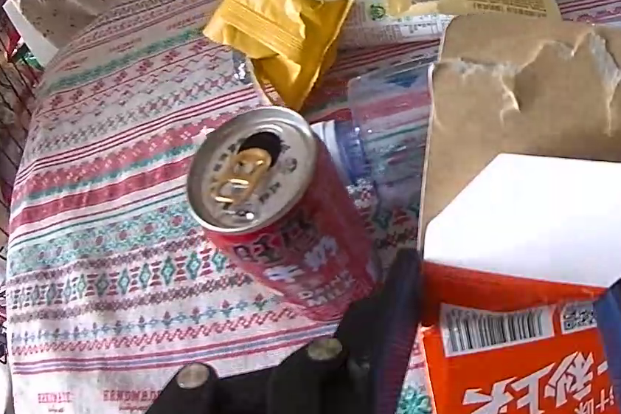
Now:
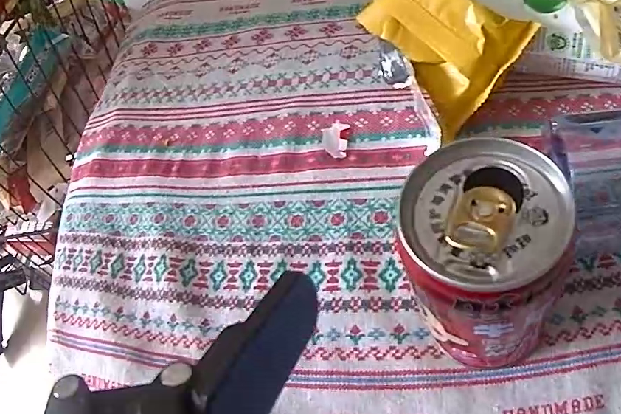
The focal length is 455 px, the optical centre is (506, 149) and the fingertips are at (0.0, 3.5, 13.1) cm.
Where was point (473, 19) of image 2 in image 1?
[292, 9]
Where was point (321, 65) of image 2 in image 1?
[191, 80]
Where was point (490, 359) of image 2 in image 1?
[319, 309]
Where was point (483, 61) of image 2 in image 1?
[308, 45]
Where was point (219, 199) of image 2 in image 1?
[119, 217]
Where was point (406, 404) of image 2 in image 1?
[270, 363]
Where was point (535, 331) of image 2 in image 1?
[342, 276]
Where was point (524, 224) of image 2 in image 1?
[277, 173]
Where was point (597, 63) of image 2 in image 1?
[417, 23]
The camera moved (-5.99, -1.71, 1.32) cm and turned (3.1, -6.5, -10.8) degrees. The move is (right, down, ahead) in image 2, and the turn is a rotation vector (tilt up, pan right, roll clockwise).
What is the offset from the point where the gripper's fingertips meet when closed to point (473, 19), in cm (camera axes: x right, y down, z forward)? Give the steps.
Same point in image 1: (292, 9)
Lens distortion: too large to triangulate
Estimated depth ≈ 22.6 cm
Right of the camera ≈ -1.7 cm
Down from the camera ≈ -6.7 cm
Offset = (right, down, depth) − fingertips = (-1.7, -6.7, 22.6) − (0.0, 3.5, 13.1) = (-1.7, -10.2, 9.5) cm
Between the fingers? no
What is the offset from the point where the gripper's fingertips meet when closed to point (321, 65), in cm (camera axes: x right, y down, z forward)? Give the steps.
Same point in image 1: (191, 80)
Lens distortion: too large to triangulate
Estimated depth ≈ 27.7 cm
Right of the camera ≈ -12.2 cm
Down from the camera ≈ -5.5 cm
Offset = (right, down, depth) − fingertips = (-12.2, -5.5, 27.7) − (0.0, 3.5, 13.1) = (-12.2, -9.0, 14.6) cm
Between the fingers? no
